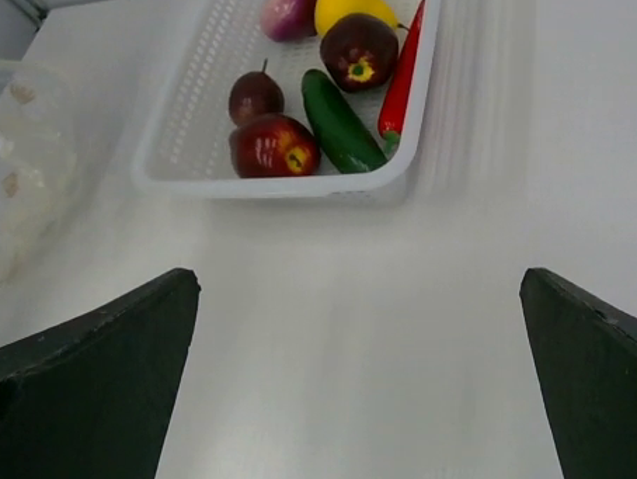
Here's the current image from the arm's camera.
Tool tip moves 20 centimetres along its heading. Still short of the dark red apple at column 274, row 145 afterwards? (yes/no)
yes
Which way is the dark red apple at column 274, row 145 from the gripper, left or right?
left
